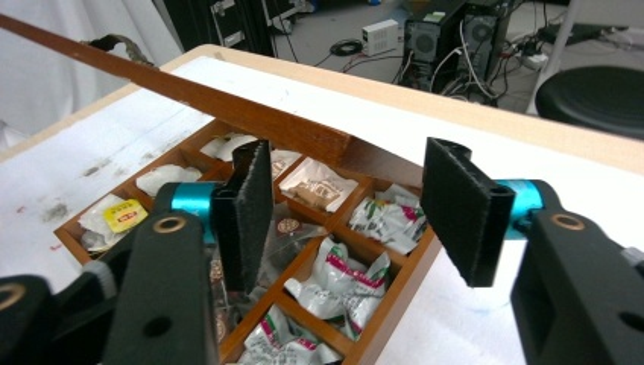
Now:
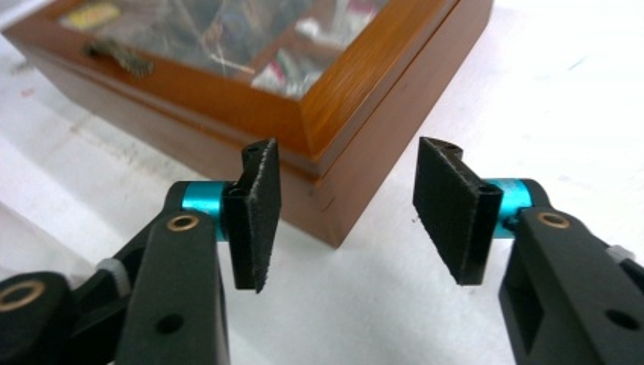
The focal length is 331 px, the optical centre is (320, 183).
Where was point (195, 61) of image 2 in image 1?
hidden
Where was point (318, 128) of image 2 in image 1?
out of view
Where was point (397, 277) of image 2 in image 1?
out of view
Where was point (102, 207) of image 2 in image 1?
out of view
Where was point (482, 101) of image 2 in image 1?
[433, 331]
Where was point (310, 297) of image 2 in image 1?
out of view
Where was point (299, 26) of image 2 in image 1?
[286, 282]
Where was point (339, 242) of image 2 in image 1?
out of view
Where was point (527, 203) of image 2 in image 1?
on the gripper
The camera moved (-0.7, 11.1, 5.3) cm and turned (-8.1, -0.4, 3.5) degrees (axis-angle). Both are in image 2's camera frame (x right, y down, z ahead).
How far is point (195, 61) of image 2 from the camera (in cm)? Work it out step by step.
Match in image 1: hidden, so can't triangulate
Estimated depth ≈ 16.6 cm
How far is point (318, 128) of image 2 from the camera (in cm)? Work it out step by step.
Match in image 1: out of view, so can't triangulate
Estimated depth ≈ 11.0 cm
